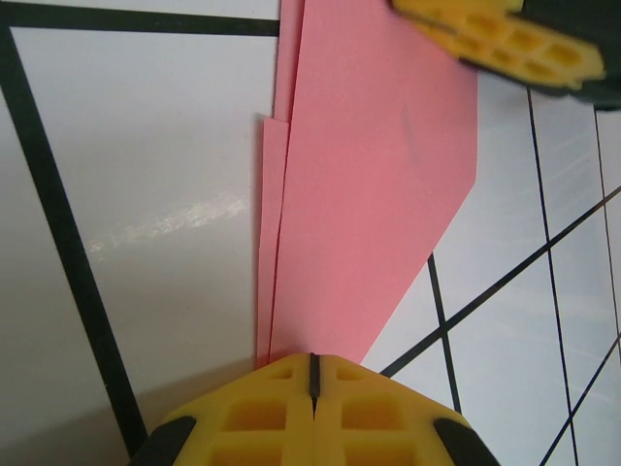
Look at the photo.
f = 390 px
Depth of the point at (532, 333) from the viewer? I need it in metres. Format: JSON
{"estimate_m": 0.182}
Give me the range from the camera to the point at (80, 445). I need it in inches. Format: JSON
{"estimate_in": 2.6}
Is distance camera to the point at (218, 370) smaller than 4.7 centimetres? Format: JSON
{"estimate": false}
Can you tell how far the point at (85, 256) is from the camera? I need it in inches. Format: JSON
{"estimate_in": 2.7}
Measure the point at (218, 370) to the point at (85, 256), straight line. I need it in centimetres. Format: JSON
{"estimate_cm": 3.6}
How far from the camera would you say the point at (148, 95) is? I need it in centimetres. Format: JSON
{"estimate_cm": 7.4}
